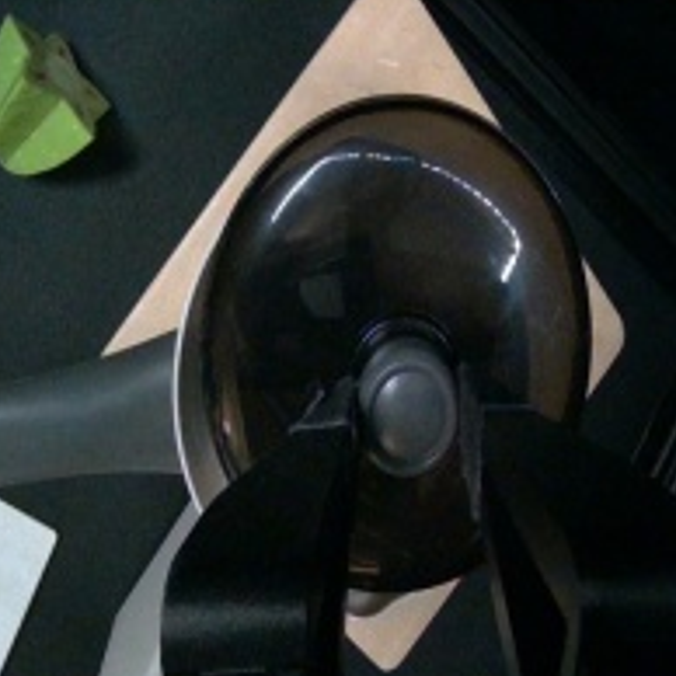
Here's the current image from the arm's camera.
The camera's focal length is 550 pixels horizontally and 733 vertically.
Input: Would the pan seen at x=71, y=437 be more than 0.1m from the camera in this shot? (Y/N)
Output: Y
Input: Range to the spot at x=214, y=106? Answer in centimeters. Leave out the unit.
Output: 33.2
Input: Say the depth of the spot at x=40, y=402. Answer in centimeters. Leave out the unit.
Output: 18.5
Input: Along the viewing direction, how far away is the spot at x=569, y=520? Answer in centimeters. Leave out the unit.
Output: 7.8
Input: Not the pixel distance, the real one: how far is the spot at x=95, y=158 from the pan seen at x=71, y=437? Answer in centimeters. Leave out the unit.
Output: 18.1
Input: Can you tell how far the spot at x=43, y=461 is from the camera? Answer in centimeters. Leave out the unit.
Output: 18.7
